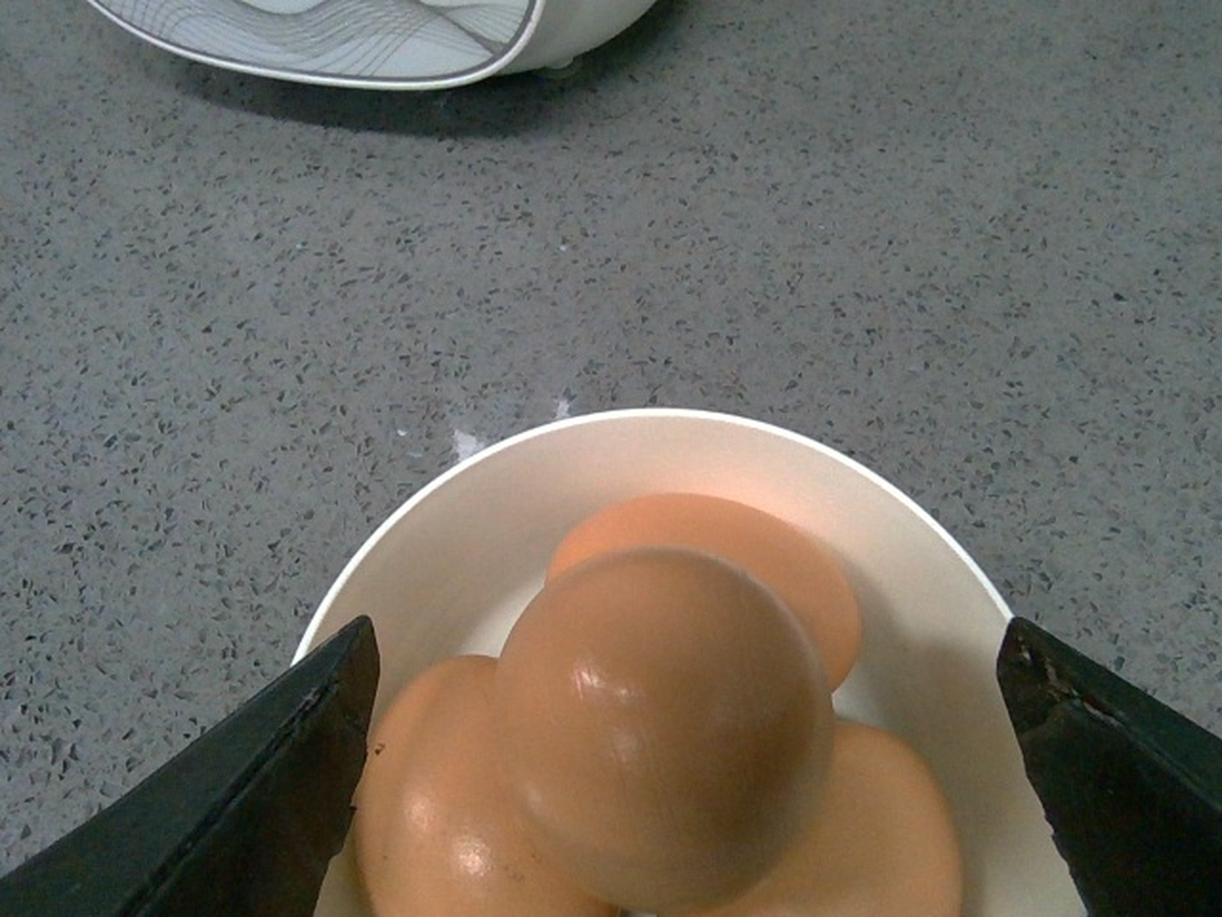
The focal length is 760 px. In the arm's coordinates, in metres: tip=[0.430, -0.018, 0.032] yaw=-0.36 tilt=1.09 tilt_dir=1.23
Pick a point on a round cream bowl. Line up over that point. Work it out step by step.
Round cream bowl: pixel (443, 577)
Spot straight below the gripper: (671, 639)
Gap right in the picture ≈ -0.038 m
Gap up in the picture ≈ 0.019 m
Picture right, in the arm's axes = (cos(yaw), sin(yaw)) = (cos(-0.36), sin(-0.36)) = (0.936, -0.352)
Picture up, in the arm's axes = (-sin(yaw), cos(yaw)) = (0.352, 0.936)
Move = gap right × picture right + gap up × picture up = -0.038 × (0.936, -0.352) + 0.019 × (0.352, 0.936) = (-0.029, 0.031) m
New position = tip + move = (0.430, -0.018) + (-0.029, 0.031) = (0.401, 0.013) m
Length of the move = √((-0.029)² + 0.031²) = 0.042 m
Lined up to begin with (within 0.02 m)? 0.042 ≥ 0.02, so no
